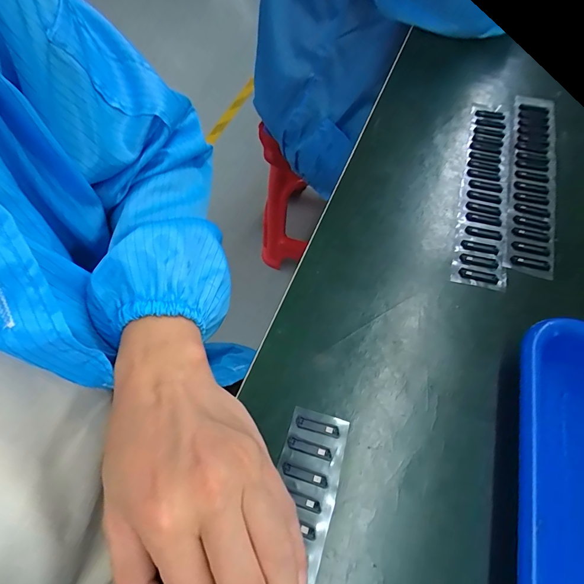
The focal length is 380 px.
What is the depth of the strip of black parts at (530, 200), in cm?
34.1
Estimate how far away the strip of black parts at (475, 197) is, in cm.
33.6
